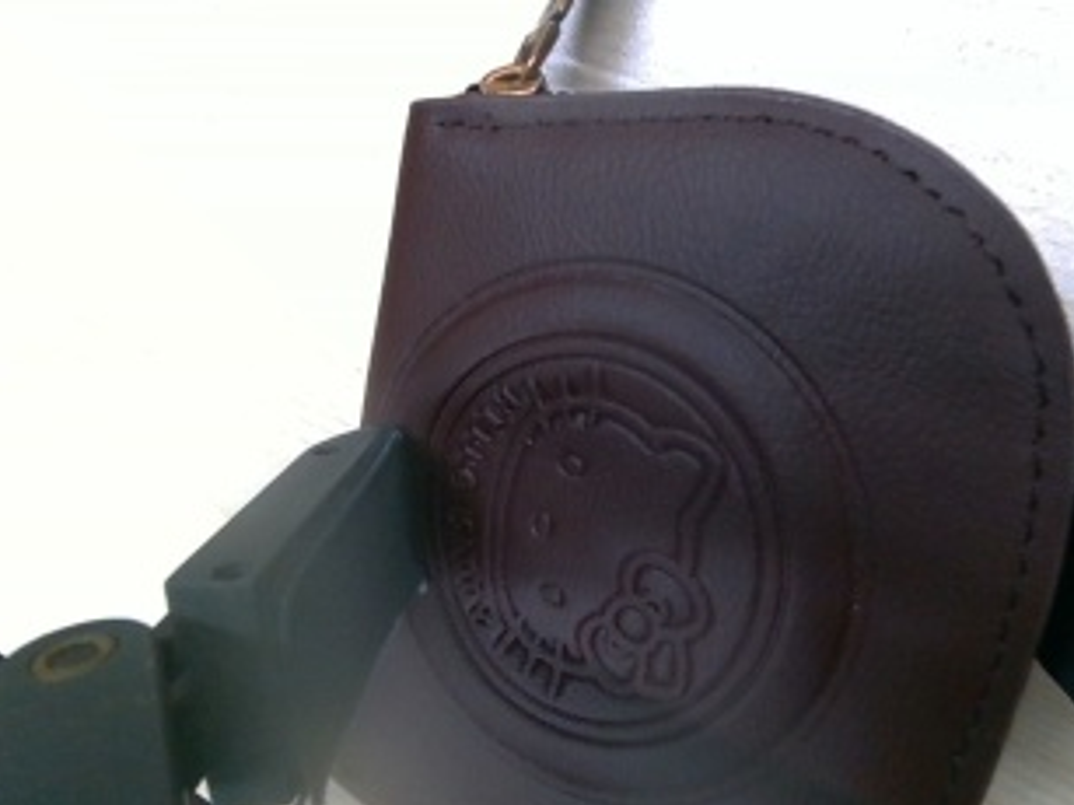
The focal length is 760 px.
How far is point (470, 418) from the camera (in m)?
0.094
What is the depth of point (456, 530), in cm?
8.4
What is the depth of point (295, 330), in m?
0.133
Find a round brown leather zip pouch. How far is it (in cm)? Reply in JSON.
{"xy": [722, 372], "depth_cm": 8.3}
